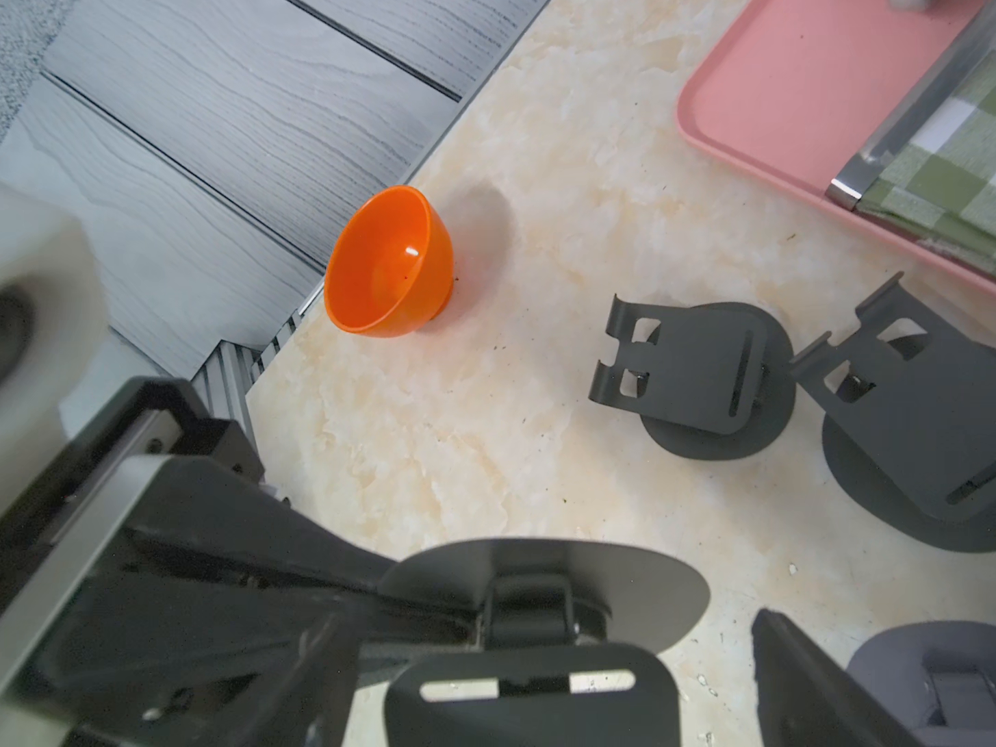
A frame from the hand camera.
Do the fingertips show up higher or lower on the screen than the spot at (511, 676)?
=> higher
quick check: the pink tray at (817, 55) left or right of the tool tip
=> right
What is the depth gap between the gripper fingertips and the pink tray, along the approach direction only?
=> 10.0 in
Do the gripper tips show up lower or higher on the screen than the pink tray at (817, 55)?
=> lower
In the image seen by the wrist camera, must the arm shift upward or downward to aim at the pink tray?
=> up
